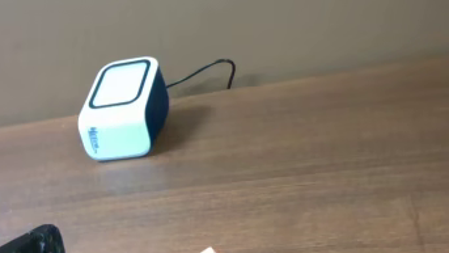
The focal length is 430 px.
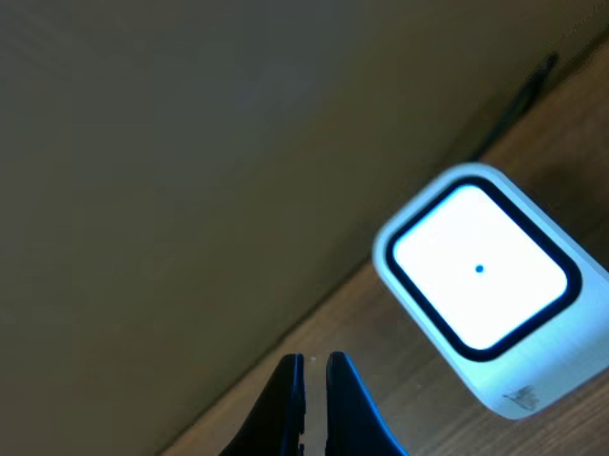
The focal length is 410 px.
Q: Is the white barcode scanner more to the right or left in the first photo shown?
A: left
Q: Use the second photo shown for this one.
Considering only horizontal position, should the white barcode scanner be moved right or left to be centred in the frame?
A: left
